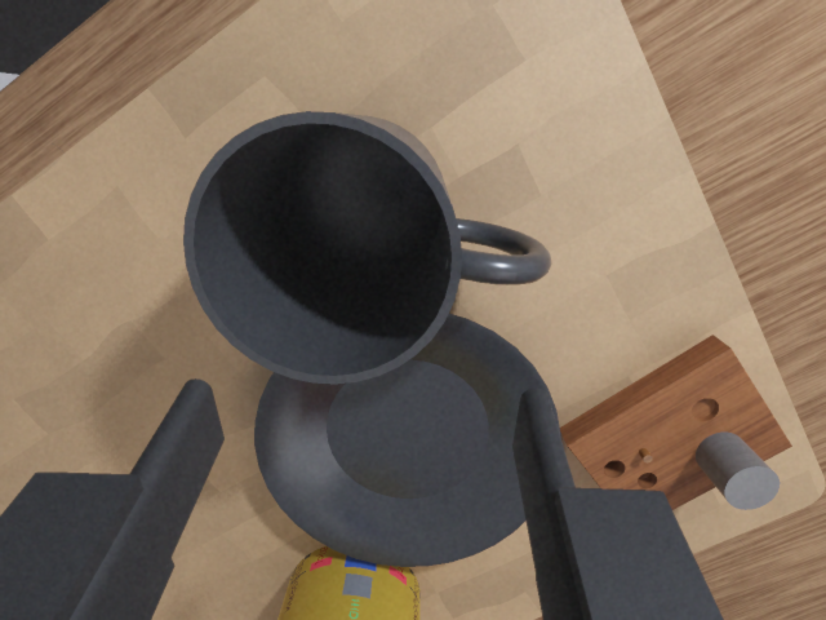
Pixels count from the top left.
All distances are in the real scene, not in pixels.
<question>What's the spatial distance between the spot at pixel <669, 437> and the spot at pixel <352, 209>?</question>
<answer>~0.197m</answer>
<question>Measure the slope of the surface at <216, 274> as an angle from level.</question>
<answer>~90°</answer>
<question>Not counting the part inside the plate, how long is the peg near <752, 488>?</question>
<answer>~0.028m</answer>
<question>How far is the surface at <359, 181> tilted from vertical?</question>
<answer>~90°</answer>
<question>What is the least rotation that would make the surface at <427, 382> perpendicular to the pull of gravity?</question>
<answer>~0°</answer>
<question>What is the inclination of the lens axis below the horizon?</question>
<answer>~70°</answer>
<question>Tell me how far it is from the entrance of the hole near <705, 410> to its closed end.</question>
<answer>~0.004m</answer>
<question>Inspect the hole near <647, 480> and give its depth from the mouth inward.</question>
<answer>~0.008m</answer>
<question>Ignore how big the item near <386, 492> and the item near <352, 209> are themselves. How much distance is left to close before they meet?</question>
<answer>~0.004m</answer>
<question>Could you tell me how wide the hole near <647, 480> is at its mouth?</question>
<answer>~0.010m</answer>
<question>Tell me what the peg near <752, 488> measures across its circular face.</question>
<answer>~0.025m</answer>
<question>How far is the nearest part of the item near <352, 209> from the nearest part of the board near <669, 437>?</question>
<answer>~0.107m</answer>
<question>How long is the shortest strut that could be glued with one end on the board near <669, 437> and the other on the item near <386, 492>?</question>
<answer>~0.006m</answer>
